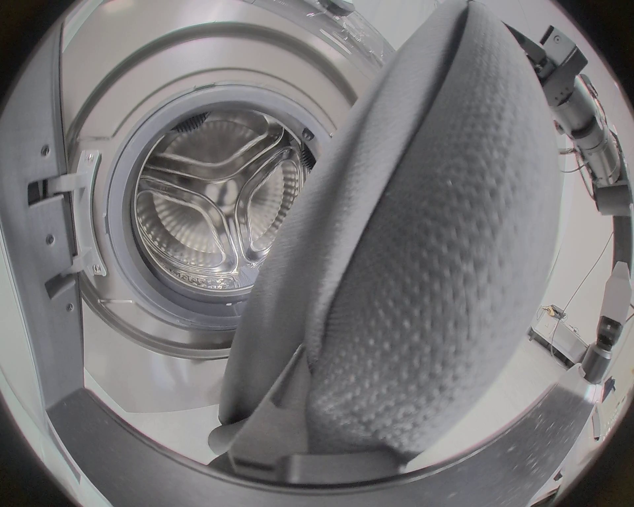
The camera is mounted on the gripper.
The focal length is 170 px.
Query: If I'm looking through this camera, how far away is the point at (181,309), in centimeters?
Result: The point at (181,309) sits about 19.1 cm away.
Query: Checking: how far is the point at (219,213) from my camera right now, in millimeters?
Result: Roughly 419 mm from the viewpoint.
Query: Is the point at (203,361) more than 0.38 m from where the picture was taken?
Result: no
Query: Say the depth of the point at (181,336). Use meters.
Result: That's 0.196 m.
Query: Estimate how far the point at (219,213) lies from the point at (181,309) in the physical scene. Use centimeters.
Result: Estimated: 30.4 cm.
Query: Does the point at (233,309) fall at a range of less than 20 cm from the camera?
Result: no
